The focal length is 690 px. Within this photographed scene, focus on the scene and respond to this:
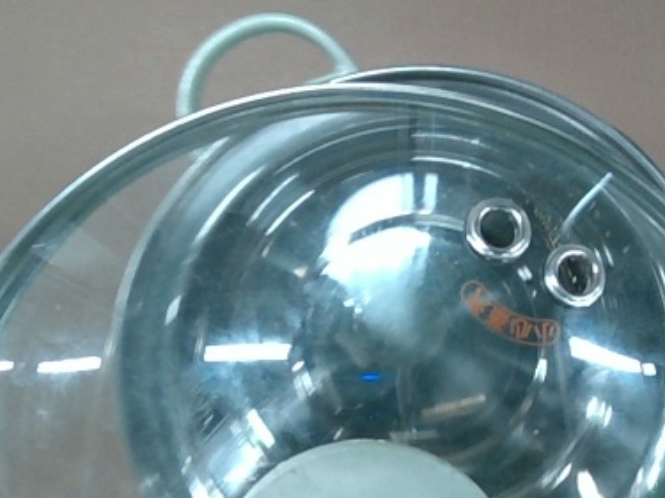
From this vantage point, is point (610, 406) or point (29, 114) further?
point (29, 114)

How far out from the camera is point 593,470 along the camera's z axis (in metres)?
0.185

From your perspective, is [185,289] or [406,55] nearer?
[185,289]

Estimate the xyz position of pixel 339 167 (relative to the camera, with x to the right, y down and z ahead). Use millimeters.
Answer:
(2, -22, 190)

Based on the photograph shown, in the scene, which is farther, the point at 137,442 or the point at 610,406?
the point at 137,442

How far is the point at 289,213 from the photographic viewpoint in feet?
0.644

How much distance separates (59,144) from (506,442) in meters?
0.317

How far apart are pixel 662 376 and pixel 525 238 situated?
0.054 m

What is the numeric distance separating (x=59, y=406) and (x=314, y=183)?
0.097 meters

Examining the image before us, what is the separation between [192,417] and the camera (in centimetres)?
20.5

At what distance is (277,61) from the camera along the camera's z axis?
39.3 cm

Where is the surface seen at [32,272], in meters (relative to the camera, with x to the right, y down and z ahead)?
(-0.078, 0.007, 0.189)

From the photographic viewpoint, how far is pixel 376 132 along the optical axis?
18.4 cm

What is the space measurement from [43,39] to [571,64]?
0.290 metres

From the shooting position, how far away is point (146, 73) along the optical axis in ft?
1.316

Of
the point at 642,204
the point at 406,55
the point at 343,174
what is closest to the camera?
the point at 642,204

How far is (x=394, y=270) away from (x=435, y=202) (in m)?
0.022

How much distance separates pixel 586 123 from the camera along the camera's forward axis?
0.172 meters

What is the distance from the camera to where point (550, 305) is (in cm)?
18.6

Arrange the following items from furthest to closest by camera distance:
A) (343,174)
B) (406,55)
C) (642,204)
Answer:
(406,55) > (343,174) > (642,204)

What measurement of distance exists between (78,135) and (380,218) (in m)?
0.269

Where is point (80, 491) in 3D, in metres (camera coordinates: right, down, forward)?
(-0.074, 0.072, 0.206)

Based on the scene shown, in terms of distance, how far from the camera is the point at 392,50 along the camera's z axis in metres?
0.386
